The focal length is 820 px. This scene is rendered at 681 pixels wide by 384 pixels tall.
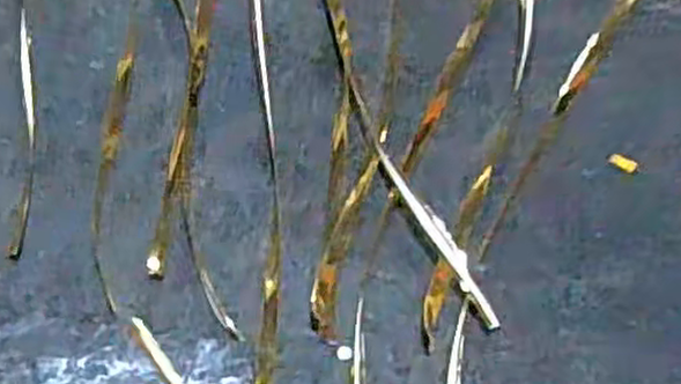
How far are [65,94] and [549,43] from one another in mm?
440

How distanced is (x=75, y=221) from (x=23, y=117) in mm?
110

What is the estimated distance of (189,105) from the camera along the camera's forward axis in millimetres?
729

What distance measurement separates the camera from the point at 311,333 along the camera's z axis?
0.642 metres

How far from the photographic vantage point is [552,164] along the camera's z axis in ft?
2.510

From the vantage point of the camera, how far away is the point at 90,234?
0.654 m

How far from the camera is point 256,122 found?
73.1 centimetres

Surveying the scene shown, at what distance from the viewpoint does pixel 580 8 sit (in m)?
0.819

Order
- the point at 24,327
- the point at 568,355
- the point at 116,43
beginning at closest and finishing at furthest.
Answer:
the point at 24,327
the point at 568,355
the point at 116,43

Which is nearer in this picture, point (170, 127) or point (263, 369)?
point (263, 369)

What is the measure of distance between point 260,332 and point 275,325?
1.4 centimetres

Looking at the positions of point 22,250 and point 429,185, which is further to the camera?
point 429,185

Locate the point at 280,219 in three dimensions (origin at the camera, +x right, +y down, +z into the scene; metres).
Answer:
(-0.052, 0.023, 0.691)

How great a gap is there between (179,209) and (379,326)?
0.189 m

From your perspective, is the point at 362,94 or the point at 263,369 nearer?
the point at 263,369

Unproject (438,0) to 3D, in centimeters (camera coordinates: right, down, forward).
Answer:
(8.7, -17.8, 81.4)

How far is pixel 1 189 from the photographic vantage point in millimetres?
657

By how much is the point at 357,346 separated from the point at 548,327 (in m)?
0.155

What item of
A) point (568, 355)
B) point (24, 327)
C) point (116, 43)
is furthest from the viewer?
point (116, 43)

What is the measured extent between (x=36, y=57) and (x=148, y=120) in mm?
119

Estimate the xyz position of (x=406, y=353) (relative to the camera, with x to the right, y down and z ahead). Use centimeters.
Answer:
(4.8, 12.4, 64.4)

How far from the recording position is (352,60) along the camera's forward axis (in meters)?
0.767

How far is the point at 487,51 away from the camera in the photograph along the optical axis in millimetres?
788
